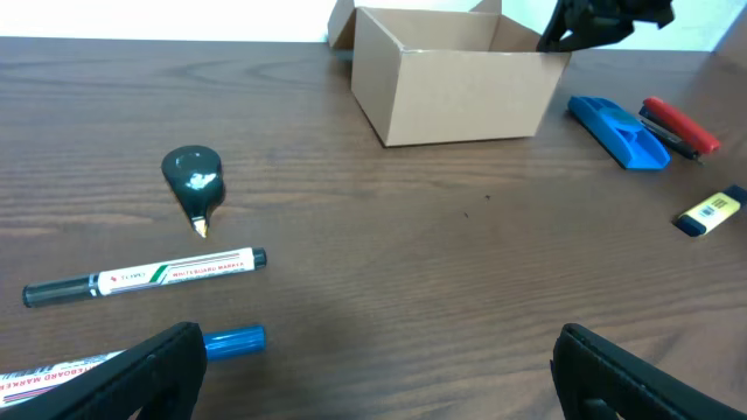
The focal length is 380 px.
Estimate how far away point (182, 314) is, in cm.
23.8
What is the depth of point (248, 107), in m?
0.418
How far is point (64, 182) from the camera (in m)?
0.303
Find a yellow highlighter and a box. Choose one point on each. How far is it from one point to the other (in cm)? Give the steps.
Yellow highlighter: at (696, 222), depth ≈ 35.9 cm
Box: at (455, 82), depth ≈ 36.2 cm
Difference in the image plane ≈ 26.6 cm
Depth difference = 36.2 - 35.9 = 0.3 cm
Distance = sqrt(difference in the image plane^2 + depth difference^2) = sqrt(26.6^2 + 0.3^2) = 26.6 cm
